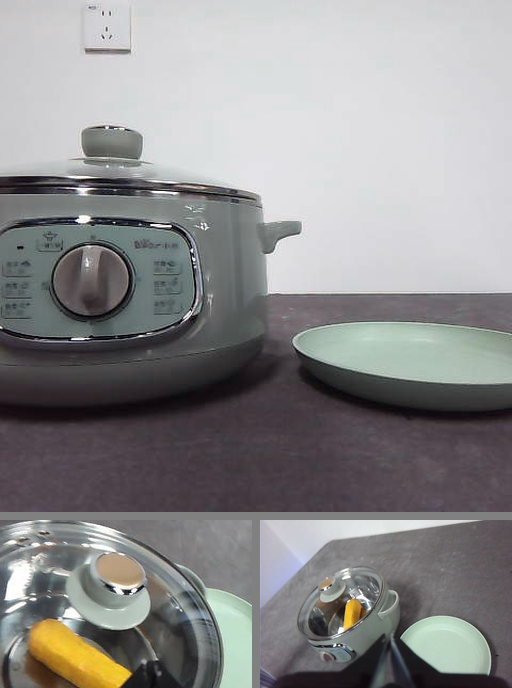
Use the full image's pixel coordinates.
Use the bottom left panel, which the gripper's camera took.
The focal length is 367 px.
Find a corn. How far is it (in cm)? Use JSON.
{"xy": [79, 660], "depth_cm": 33.9}
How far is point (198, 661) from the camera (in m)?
0.34
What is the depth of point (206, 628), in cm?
36.2
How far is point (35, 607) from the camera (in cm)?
38.0
